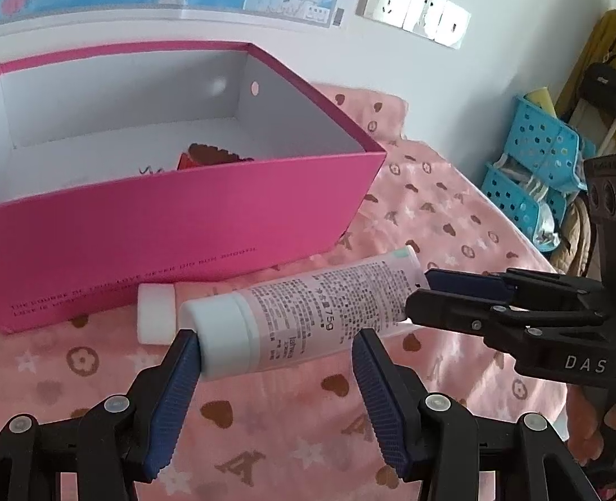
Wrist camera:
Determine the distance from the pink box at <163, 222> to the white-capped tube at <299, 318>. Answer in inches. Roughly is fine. About 4 in
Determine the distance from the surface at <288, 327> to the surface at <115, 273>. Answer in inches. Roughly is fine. About 5 in
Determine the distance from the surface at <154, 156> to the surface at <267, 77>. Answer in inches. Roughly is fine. About 6 in
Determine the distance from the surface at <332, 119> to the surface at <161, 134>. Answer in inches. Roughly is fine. About 8 in
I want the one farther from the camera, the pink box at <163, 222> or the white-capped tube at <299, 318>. The pink box
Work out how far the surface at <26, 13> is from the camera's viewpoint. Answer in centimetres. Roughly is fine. About 21 cm
